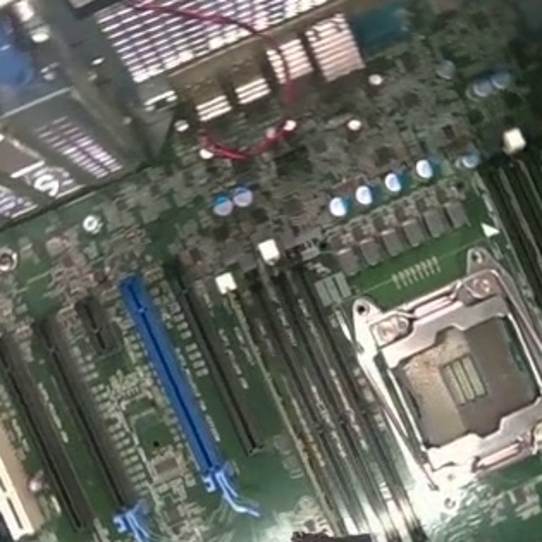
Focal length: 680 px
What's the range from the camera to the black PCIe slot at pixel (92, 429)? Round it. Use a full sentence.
Relative to the camera, the black PCIe slot at pixel (92, 429) sits at a depth of 29 cm.

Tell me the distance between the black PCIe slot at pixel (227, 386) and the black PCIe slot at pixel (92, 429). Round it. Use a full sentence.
The vector from the black PCIe slot at pixel (227, 386) to the black PCIe slot at pixel (92, 429) has a length of 6 cm.

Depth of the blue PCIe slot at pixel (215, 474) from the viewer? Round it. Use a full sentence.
The blue PCIe slot at pixel (215, 474) sits 28 cm from the camera.

